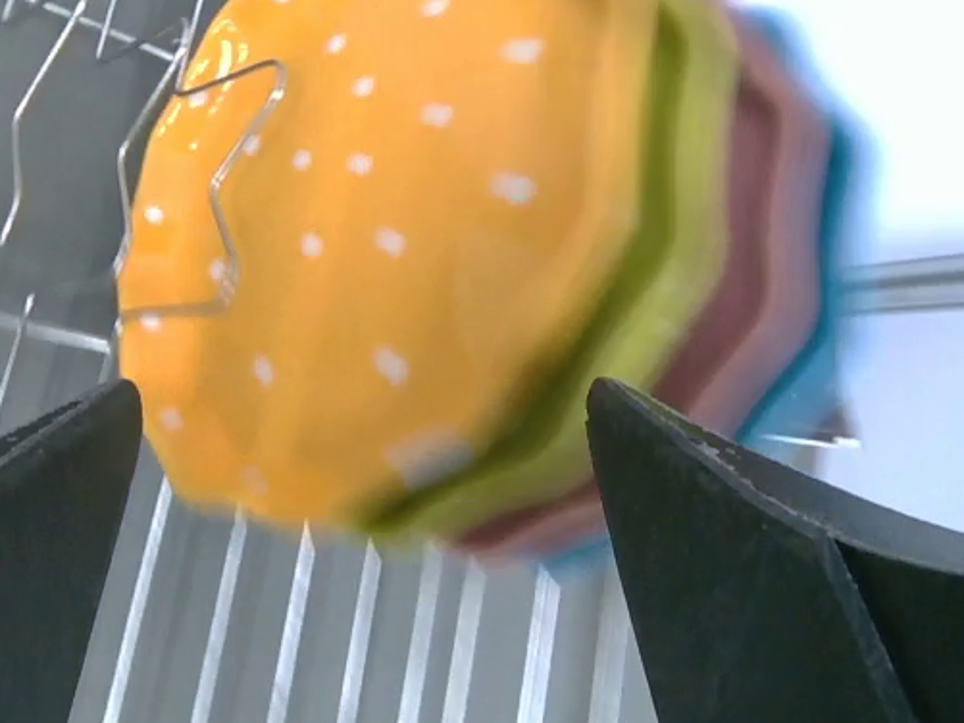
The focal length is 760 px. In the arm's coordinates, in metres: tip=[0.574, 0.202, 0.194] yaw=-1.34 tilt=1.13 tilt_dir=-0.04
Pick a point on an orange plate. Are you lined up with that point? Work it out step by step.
Orange plate: at (399, 268)
Where the gripper would land if it went straight down: (258, 403)
Error right in the picture: about 0.020 m
Error up in the picture: about 0.032 m
Picture right, in the arm's axes = (cos(yaw), sin(yaw)) = (cos(-1.34), sin(-1.34)) = (0.229, -0.973)
Picture up, in the arm's axes = (-sin(yaw), cos(yaw)) = (0.973, 0.229)
Move = error right * picture right + error up * picture up = 0.020 * (0.229, -0.973) + 0.032 * (0.973, 0.229) = (0.036, -0.012) m
Target = tip + move = (0.574, 0.202) + (0.036, -0.012) = (0.610, 0.190) m
Length of the move = sqrt(0.036^2 + (-0.012)^2) = 0.038 m
Lined up (within 0.02 m)? 0.038 >= 0.02, so no
